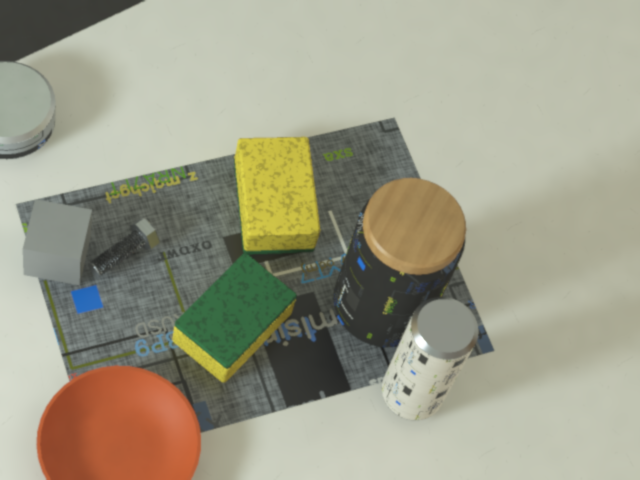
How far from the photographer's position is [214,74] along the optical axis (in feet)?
4.792

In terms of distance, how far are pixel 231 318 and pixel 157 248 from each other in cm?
10.7

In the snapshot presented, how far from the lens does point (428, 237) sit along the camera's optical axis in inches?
48.72

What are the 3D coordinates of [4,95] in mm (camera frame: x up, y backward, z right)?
(125, -1376, -273)

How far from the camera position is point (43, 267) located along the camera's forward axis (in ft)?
4.330

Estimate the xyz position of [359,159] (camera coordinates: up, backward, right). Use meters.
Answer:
(0.073, -1.440, 0.036)

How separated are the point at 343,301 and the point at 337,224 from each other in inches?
3.96

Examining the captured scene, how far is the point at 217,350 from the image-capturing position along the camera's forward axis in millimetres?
1292

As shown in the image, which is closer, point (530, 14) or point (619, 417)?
point (619, 417)

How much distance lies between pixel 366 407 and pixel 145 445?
187mm

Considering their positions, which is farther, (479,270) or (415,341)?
(479,270)

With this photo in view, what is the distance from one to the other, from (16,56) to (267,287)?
72.5 centimetres

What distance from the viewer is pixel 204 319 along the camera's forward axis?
4.275 ft

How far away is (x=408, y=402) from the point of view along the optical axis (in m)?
1.293

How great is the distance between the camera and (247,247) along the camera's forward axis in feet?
4.478

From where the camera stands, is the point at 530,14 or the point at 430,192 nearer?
the point at 430,192

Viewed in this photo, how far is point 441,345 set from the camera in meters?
1.213
